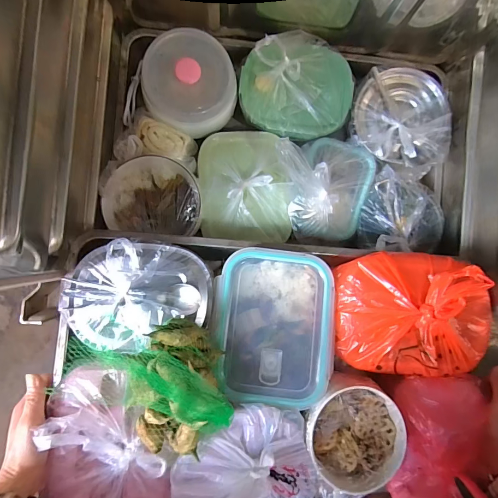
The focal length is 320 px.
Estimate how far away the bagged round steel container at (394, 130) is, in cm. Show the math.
Endpoints: (412, 68), (412, 178)
Actual size ≈ 18.6 cm
Size in the image = 178 − 68 = 110 px
Depth = focal length × actual size ÷ size in the image = 320 × 18.6 ÷ 110 = 54.1 cm
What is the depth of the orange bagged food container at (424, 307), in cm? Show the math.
Endpoints: (335, 314), (492, 314)
Actual size ≈ 20.1 cm
Size in the image = 492 − 335 = 157 px
Depth = focal length × actual size ÷ size in the image = 320 × 20.1 ÷ 157 = 41.0 cm
